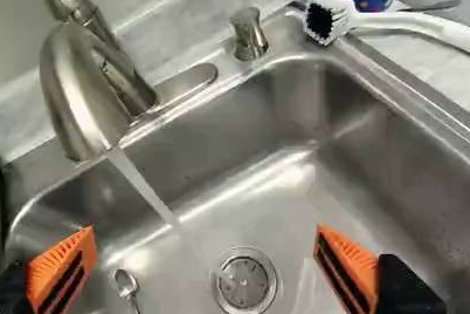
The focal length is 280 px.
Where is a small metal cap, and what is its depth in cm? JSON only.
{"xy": [248, 38], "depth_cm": 41.1}
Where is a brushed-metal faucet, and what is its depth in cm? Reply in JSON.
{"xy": [81, 93], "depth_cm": 18.2}
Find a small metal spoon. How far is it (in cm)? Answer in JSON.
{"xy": [135, 312], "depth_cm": 50.0}
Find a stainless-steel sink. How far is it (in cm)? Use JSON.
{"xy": [331, 173], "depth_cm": 50.2}
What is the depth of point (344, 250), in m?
0.15
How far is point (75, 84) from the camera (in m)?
0.18
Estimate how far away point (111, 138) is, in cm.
18.2
